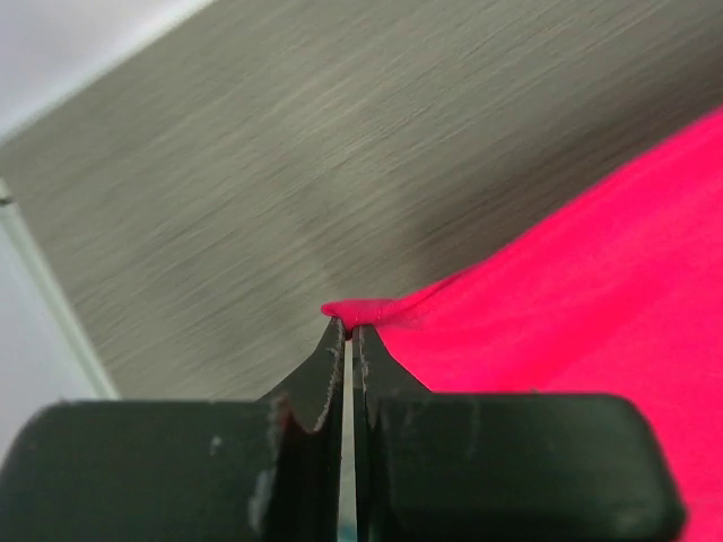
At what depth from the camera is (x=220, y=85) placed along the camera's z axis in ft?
1.334

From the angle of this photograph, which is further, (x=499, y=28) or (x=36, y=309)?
(x=36, y=309)

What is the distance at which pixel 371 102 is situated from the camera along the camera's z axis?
39.1 cm

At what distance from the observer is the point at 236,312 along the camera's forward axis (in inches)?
16.16

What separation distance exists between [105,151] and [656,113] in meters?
0.494

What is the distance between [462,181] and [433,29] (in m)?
0.134

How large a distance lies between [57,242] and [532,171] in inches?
17.78

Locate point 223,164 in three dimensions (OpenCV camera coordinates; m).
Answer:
(-0.129, -0.101, 0.408)

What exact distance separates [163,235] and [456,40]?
319 mm

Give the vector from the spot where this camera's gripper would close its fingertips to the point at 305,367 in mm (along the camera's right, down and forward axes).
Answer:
(-10, 3, -48)

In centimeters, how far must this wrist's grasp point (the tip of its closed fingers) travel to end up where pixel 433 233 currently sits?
25.3

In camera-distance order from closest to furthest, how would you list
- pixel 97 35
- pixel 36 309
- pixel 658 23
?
1. pixel 658 23
2. pixel 97 35
3. pixel 36 309

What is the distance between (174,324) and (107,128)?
0.199 m

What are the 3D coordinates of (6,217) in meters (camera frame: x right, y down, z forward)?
(-0.357, -0.056, 0.439)

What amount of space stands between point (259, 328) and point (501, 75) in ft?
1.011

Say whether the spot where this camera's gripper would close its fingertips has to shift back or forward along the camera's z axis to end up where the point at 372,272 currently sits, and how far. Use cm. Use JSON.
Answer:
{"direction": "forward", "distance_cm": 24.6}

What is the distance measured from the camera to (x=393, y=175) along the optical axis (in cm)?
39.1

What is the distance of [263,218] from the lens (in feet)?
1.329

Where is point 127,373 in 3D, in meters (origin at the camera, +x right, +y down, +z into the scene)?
(-0.227, 0.096, 0.425)

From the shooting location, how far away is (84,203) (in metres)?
0.425

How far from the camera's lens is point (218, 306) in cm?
41.2

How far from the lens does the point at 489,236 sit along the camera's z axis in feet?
1.253

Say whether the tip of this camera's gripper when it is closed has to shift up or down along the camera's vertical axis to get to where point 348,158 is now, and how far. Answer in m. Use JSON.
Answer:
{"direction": "up", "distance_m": 0.120}

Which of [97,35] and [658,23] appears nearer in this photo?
[658,23]

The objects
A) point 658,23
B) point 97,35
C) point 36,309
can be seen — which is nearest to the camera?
point 658,23

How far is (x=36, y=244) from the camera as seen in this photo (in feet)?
1.427
